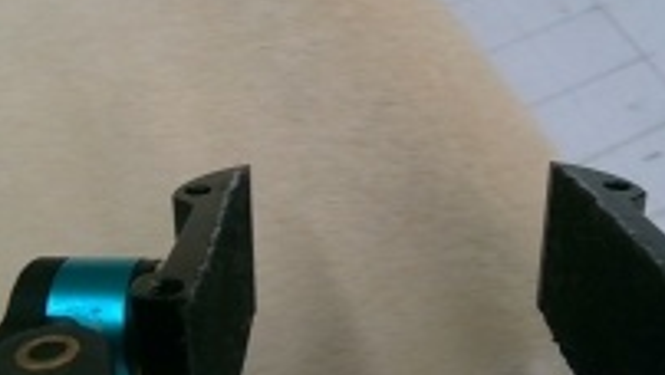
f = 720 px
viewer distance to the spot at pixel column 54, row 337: 7.0 cm
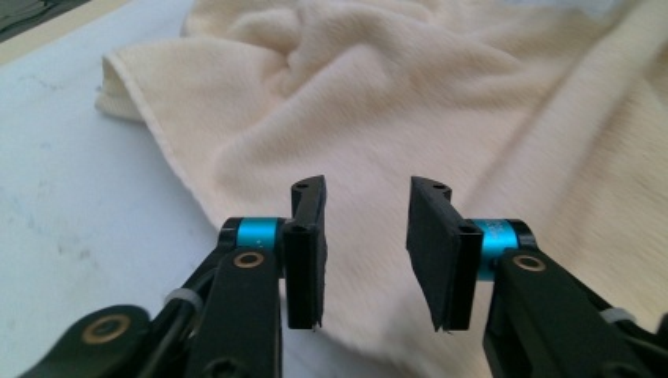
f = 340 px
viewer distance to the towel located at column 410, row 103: 23.2 cm
